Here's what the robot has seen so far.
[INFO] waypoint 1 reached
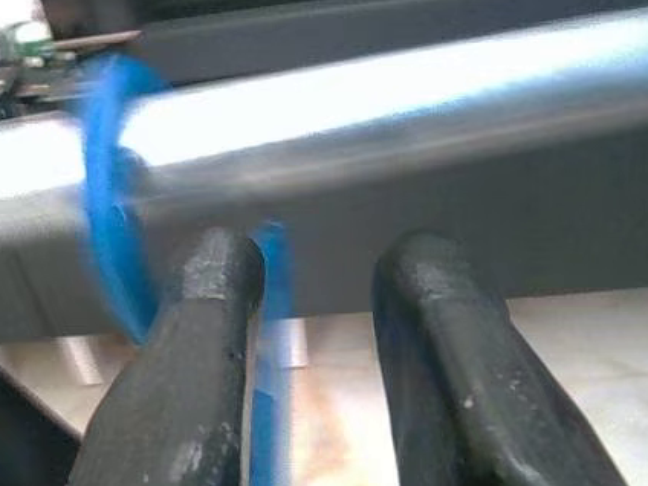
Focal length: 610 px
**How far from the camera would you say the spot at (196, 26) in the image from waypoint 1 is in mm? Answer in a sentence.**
The spot at (196, 26) in the image from waypoint 1 sits about 795mm away.

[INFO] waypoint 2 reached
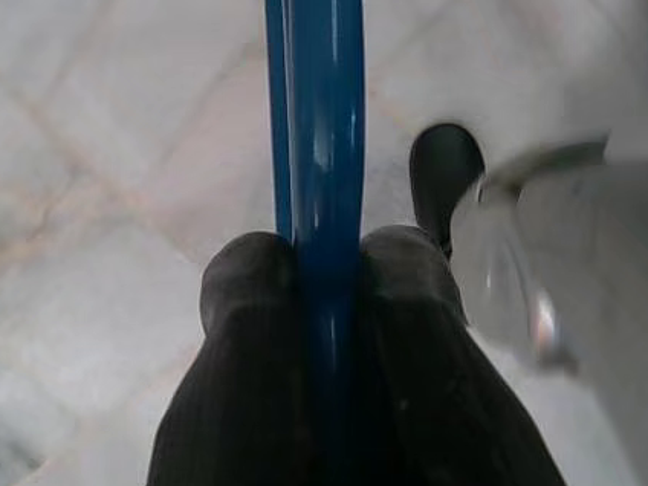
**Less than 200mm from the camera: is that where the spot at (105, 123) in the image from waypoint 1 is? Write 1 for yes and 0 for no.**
1

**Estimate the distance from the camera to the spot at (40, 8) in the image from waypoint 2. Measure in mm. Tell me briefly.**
Roughly 583mm from the viewpoint.

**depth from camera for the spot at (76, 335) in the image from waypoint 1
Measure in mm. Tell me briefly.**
Depth: 900mm.

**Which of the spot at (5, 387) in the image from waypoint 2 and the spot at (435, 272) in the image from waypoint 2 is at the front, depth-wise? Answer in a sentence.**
The spot at (435, 272) in the image from waypoint 2 is closer.

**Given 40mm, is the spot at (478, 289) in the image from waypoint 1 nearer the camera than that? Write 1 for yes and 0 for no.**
0

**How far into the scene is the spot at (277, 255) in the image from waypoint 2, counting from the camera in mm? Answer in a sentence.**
That's 87mm.

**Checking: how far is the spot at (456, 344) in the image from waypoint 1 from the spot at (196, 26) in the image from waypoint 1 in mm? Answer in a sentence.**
I get 805mm.

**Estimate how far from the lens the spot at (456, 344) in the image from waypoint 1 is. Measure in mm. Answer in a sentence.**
That's 69mm.

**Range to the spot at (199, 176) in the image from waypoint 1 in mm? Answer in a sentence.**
That's 113mm.

